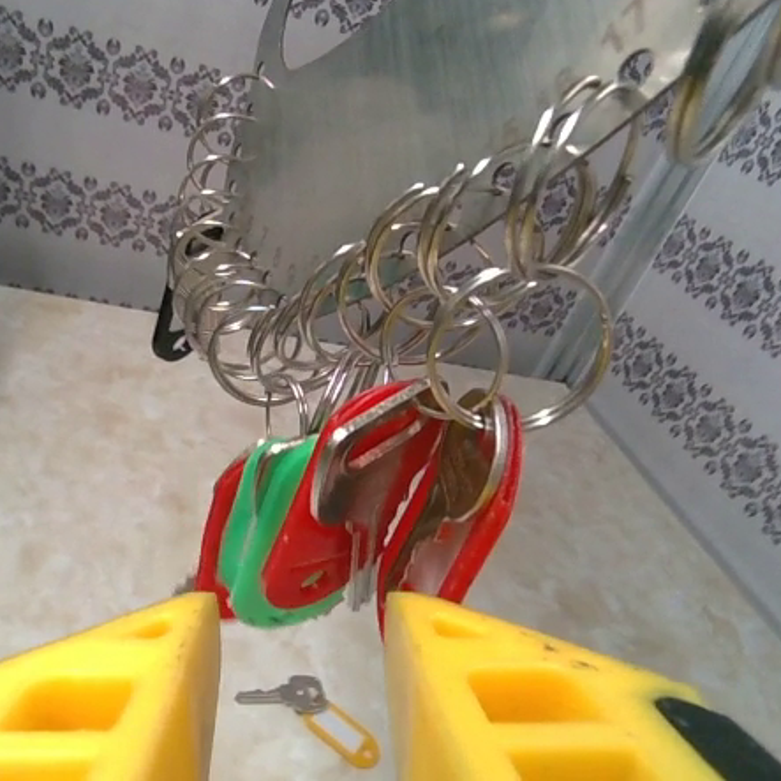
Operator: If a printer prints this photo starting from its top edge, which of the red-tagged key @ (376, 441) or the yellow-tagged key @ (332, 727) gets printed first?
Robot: the red-tagged key
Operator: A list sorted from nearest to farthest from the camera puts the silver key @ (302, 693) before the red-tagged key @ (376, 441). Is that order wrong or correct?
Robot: wrong
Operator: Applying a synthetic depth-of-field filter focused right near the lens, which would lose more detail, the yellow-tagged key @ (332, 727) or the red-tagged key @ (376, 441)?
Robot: the yellow-tagged key
